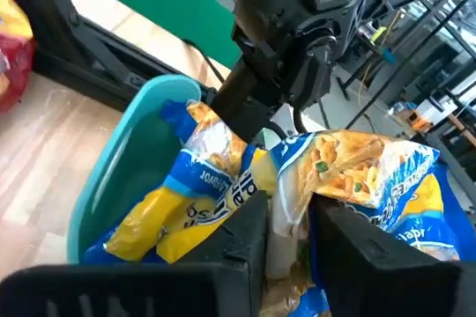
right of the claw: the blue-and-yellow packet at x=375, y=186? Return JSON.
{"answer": true}

